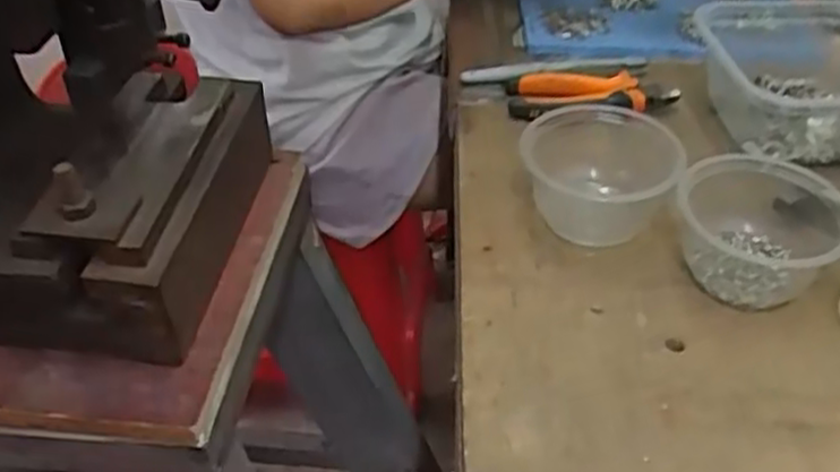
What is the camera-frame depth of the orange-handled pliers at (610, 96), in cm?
72.8
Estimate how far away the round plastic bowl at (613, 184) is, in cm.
60.1
